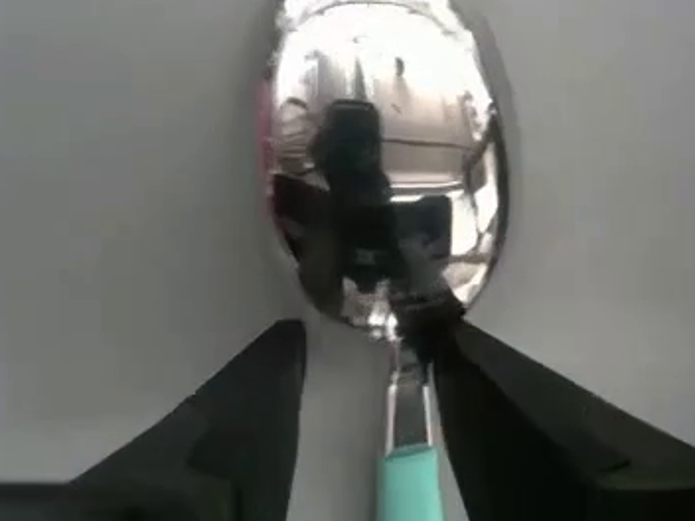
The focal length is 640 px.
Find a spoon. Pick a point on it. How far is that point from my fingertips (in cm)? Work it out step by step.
Where the fingertips would meet: at (379, 346), depth ≈ 10.9 cm
Spoon: at (382, 125), depth ≈ 8.3 cm
Ahead = object depth - fingertip depth = 8.3 - 10.9 = -2.6 cm
Right of the fingertips ≈ -0.2 cm
Down from the fingertips ≈ -3.3 cm
Distance = √(ahead² + right² + down²) = √((-2.6)² + (-0.2)² + (-3.3)²) = 4.2 cm
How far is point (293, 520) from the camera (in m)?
0.12
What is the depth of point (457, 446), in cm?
9.5
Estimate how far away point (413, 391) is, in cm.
10.4
